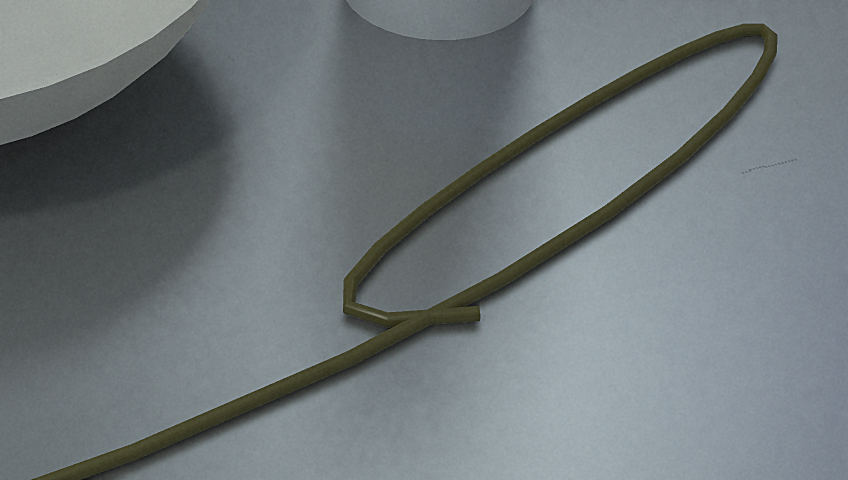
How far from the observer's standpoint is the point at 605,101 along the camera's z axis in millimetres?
521

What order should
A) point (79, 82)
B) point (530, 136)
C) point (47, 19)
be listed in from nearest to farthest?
1. point (79, 82)
2. point (530, 136)
3. point (47, 19)

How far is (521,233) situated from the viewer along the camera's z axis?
47.8cm

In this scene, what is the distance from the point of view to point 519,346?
0.447 m

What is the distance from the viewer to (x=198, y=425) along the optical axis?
421 millimetres

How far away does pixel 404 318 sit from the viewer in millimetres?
449

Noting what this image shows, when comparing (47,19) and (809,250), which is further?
(47,19)

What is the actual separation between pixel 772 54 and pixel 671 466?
16.2cm

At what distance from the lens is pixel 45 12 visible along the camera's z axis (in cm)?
53.9

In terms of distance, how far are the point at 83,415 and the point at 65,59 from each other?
135 millimetres

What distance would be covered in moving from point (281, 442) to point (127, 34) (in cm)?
15.5

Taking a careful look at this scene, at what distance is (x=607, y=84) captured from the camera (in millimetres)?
521

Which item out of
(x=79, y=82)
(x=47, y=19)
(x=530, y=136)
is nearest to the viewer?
(x=79, y=82)

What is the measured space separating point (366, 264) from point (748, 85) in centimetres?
13.3

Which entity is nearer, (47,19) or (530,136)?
(530,136)

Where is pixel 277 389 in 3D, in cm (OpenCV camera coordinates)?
(-3.4, 3.5, 43.0)

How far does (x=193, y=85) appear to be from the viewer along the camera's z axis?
52.1 cm

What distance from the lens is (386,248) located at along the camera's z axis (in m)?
0.469

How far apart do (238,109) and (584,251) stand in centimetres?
10.9

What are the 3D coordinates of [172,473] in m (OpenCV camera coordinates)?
(-0.057, 0.053, 0.414)

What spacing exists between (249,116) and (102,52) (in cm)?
4.9

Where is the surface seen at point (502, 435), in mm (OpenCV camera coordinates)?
(18, 45, 426)
